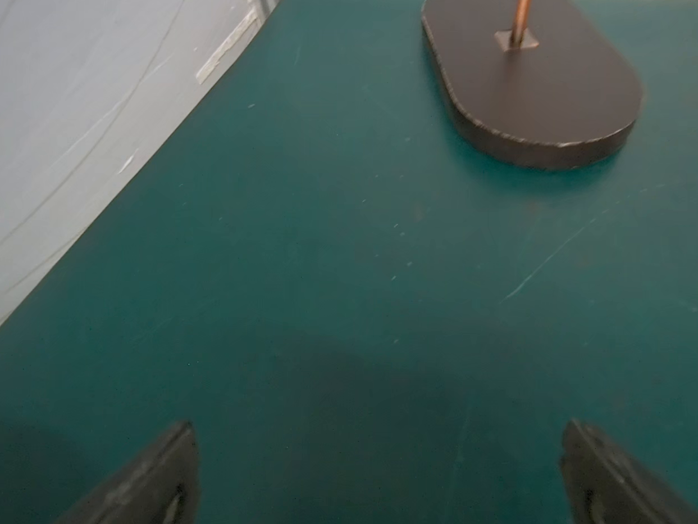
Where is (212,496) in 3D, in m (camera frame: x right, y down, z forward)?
(-0.049, 0.079, 0.150)

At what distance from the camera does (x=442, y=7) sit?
0.282 meters

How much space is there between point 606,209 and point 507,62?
11.5cm

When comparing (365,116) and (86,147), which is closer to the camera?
(365,116)

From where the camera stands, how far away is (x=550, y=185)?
196 millimetres

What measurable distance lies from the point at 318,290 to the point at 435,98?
0.510 feet

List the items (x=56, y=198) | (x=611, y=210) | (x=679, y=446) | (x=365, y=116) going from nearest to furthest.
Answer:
(x=679, y=446) < (x=611, y=210) < (x=365, y=116) < (x=56, y=198)

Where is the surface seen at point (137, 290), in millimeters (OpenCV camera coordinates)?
(-106, 13, 206)

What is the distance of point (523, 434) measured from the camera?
0.453 feet

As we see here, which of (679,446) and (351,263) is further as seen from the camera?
(351,263)

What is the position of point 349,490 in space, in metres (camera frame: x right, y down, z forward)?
(0.001, 0.076, 0.142)

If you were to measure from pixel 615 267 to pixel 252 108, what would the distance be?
248 mm

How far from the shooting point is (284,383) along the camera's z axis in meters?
0.167

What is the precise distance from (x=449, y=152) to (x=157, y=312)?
17.8 cm

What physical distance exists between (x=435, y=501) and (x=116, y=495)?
0.099m

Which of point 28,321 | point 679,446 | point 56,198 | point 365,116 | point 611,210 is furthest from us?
point 56,198

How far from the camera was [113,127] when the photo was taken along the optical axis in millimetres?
312

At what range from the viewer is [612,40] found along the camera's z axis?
10.18 inches

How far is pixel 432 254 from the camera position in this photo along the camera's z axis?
18.6 cm

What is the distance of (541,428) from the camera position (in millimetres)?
138

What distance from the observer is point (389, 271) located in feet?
0.609

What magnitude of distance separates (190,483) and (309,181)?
0.160 m

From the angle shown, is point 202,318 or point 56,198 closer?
point 202,318
